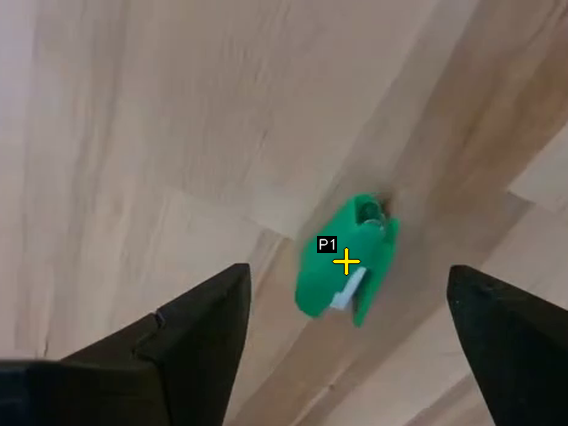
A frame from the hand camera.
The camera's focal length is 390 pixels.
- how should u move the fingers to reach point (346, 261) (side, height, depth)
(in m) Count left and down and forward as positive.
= (0.002, -0.007, 0.004)
